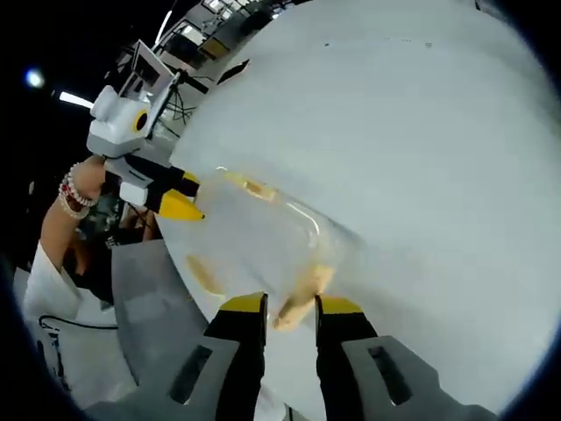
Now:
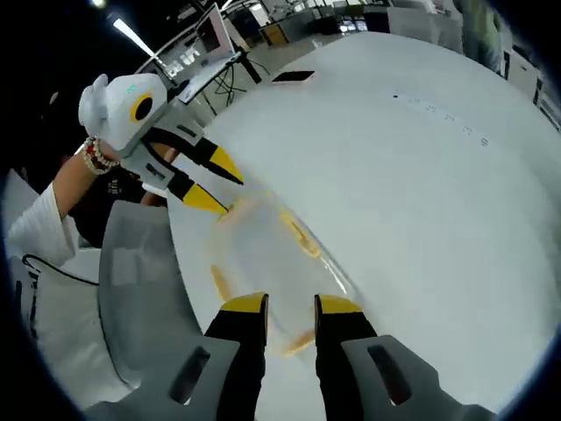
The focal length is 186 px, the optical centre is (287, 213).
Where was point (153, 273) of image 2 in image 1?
[167, 301]
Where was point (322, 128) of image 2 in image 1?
[269, 100]
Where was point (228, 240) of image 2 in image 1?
[218, 240]
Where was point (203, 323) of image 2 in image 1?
hidden
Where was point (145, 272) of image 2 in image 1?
[159, 303]
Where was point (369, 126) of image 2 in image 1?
[312, 77]
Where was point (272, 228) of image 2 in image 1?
[251, 209]
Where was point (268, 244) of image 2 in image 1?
[252, 225]
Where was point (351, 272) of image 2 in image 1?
[342, 218]
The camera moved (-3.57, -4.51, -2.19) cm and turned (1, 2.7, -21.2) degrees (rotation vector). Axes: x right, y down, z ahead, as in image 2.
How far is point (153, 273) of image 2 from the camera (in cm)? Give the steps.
Match in image 1: (167, 301)
Lens distortion: too large to triangulate
Estimated depth ≈ 32.4 cm
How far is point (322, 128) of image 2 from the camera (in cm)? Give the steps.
Match in image 1: (269, 100)
Lens distortion: too large to triangulate
Estimated depth ≈ 33.1 cm
